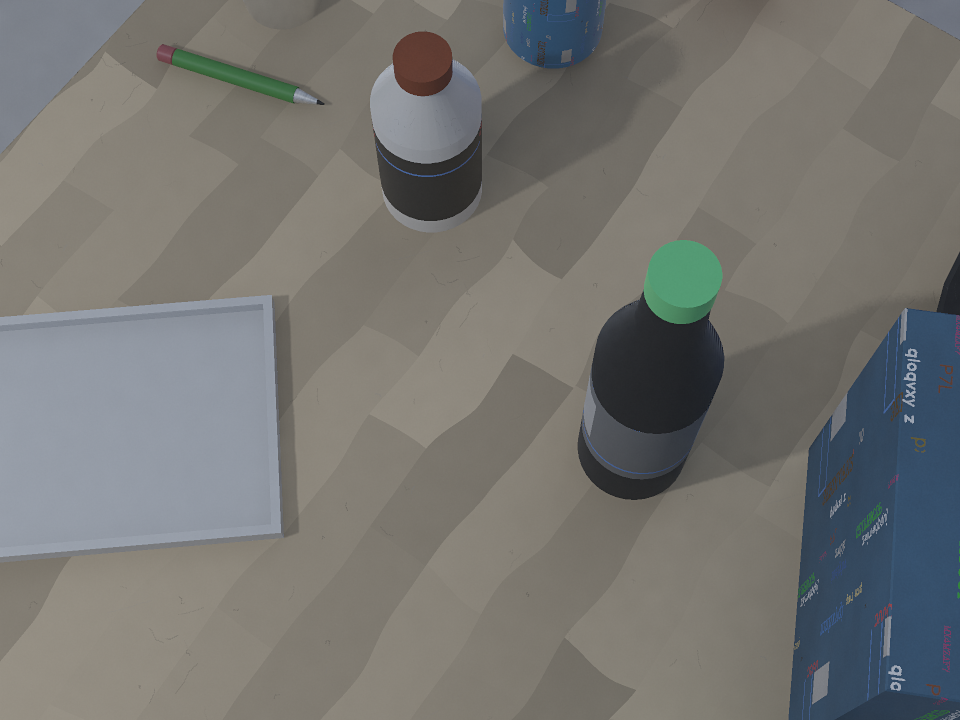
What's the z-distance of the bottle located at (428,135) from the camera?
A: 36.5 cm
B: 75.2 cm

B

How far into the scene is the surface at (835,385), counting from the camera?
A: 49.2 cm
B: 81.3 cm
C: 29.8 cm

B

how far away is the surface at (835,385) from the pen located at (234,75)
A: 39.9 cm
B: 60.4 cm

A

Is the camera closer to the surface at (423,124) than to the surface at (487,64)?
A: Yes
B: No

A

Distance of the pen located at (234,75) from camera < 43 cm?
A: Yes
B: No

B

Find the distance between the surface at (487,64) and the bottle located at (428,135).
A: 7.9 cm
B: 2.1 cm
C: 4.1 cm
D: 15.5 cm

D

